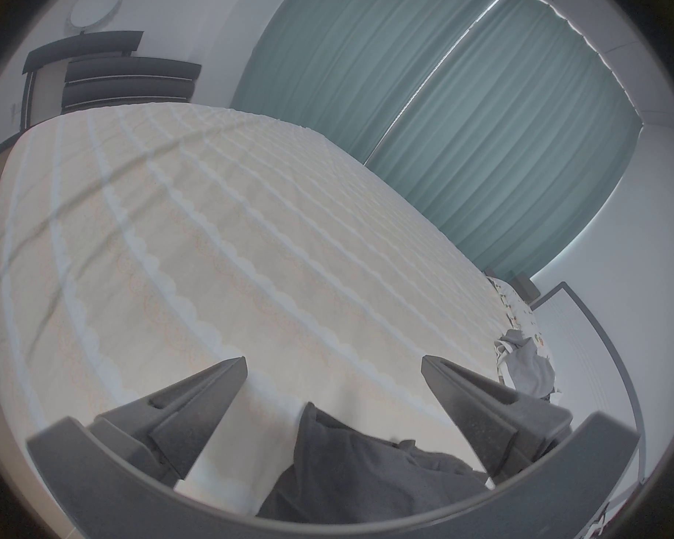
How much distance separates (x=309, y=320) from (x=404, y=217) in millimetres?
681

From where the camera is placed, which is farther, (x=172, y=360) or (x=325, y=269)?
(x=325, y=269)

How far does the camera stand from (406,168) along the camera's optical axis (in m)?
1.310

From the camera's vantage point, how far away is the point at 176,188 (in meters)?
0.193

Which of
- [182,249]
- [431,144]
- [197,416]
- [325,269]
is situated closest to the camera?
[197,416]

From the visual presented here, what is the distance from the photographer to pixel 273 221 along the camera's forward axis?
0.263 meters

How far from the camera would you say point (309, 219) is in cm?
32.1

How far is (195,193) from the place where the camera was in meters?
0.209

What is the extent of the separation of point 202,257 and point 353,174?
0.723m

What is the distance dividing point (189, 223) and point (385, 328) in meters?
0.276

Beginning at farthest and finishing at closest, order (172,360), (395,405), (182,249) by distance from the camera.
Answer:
(395,405) > (182,249) > (172,360)

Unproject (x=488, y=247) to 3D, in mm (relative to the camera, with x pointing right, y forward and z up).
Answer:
(1240, 1315, 176)

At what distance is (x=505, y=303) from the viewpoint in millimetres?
891

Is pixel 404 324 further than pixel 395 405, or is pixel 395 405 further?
pixel 404 324

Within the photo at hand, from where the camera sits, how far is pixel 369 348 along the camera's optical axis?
21.3 cm

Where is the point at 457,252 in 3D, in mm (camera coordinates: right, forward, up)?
(702, 999, 96)

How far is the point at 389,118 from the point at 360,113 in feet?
0.770

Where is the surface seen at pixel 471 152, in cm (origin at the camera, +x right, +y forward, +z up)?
(96.6, 106.1, 83.6)

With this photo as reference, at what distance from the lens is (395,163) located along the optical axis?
1.317m

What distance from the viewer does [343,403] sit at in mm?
154

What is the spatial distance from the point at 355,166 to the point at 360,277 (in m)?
0.841

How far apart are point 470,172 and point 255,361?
1.638 metres
